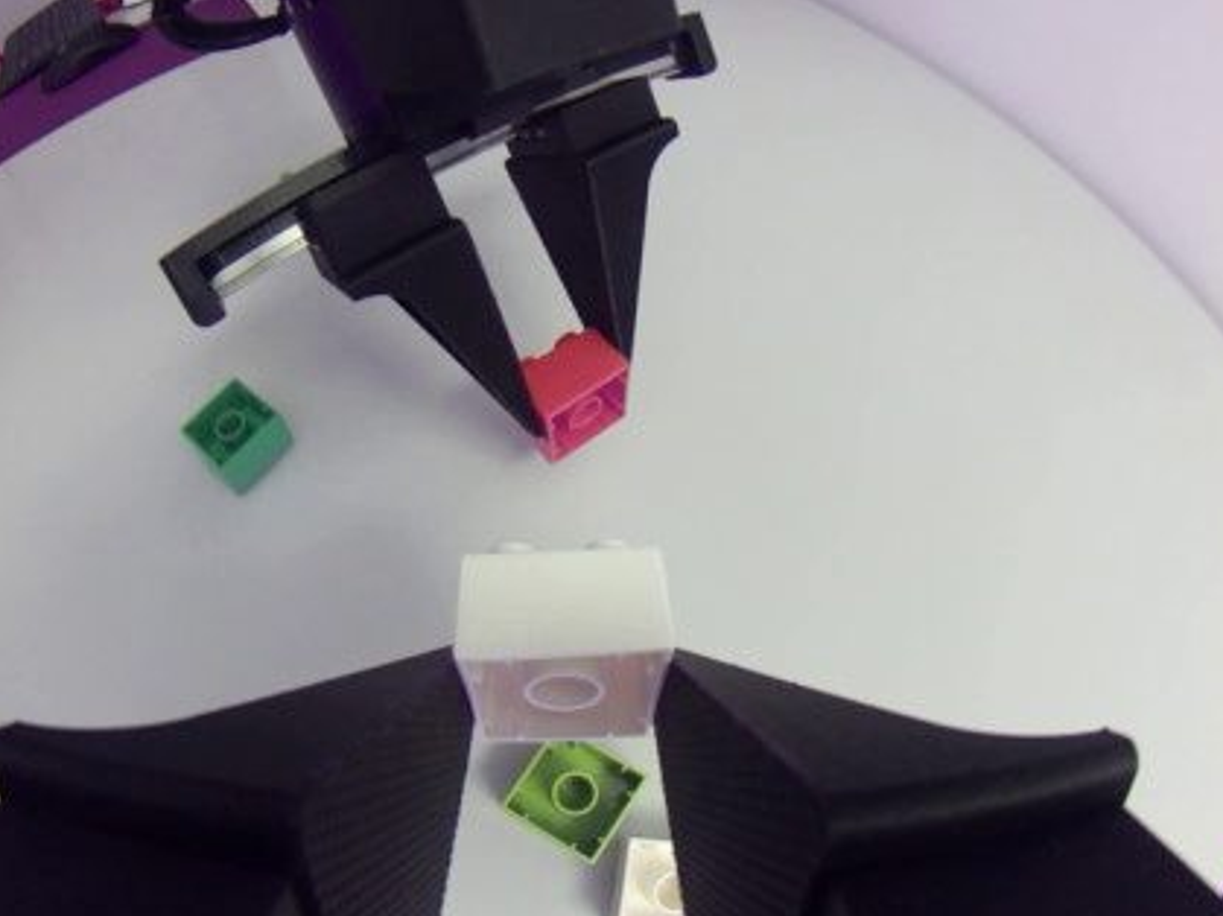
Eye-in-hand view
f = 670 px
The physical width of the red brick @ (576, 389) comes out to three centimetres.
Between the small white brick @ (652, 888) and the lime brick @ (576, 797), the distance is four centimetres.
